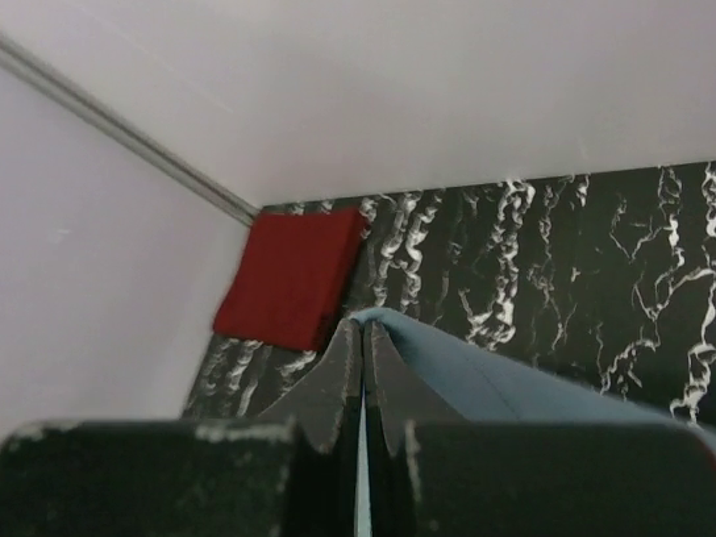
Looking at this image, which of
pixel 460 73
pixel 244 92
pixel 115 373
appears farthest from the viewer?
pixel 115 373

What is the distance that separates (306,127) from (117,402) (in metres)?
0.53

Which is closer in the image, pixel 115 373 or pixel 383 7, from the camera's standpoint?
pixel 383 7

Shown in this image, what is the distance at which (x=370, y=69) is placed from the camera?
54.0 centimetres

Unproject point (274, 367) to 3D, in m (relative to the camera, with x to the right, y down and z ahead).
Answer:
(-0.124, 0.148, 0.773)

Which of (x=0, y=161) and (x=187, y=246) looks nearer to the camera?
(x=0, y=161)

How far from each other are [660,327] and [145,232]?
2.463 feet

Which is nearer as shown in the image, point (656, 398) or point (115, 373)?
point (656, 398)

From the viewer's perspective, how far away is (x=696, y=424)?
17.07 inches

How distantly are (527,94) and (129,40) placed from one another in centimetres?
45.9

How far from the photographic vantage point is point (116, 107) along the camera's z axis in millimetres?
770

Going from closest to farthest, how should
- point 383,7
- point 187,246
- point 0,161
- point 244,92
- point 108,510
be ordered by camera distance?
point 108,510 → point 383,7 → point 244,92 → point 0,161 → point 187,246

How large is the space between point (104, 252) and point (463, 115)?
58.5 cm

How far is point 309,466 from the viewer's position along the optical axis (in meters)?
0.04

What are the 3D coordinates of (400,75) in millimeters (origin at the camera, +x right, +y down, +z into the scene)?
(45, -202, 537)

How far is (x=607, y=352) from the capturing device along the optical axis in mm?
502

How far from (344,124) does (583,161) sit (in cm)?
29.0

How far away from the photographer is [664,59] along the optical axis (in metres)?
0.43

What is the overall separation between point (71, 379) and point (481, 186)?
0.66 m

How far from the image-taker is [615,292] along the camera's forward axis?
522 millimetres

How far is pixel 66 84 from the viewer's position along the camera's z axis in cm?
73.6

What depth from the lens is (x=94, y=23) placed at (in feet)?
1.96

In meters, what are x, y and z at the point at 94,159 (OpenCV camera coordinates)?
(-0.405, -0.167, 0.793)
